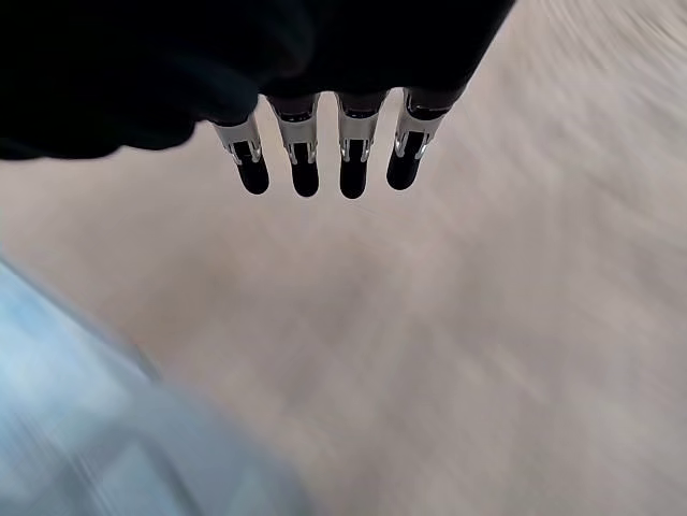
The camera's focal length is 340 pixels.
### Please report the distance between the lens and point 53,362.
Measured from the camera, point 53,362 is 19.9 centimetres away.

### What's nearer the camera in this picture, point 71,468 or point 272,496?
Between point 71,468 and point 272,496, the one more in the foreground is point 71,468.

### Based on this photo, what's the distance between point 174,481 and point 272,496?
The Euclidean distance from point 174,481 to point 272,496 measures 5.9 centimetres.

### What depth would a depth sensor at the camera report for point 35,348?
The photo places point 35,348 at a depth of 19.8 centimetres.

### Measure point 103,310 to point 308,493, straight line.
Point 103,310 and point 308,493 are 17.9 centimetres apart.

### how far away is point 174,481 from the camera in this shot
The distance from the camera to point 174,481 comes out to 20.2 centimetres.

